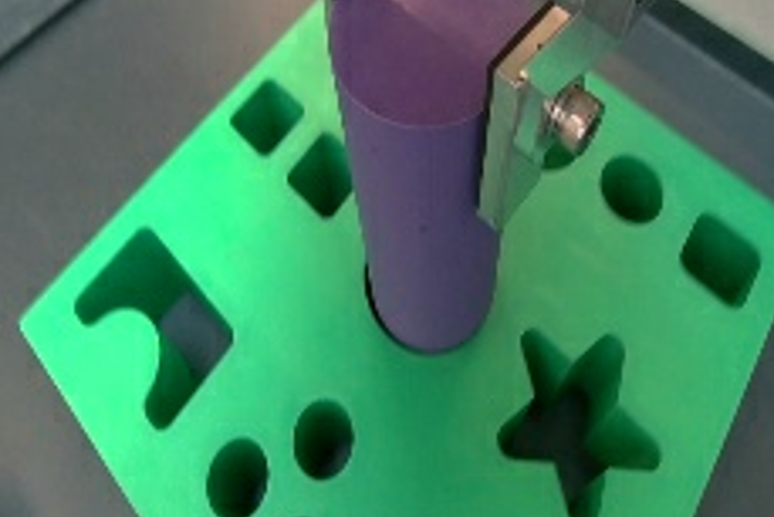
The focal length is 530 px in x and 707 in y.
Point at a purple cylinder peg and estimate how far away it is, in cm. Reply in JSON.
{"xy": [417, 35], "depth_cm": 12.5}
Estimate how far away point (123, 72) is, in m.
0.331
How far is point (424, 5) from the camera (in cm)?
12.9
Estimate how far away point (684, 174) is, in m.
0.228
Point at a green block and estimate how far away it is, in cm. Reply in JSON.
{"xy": [258, 454], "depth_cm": 20.6}
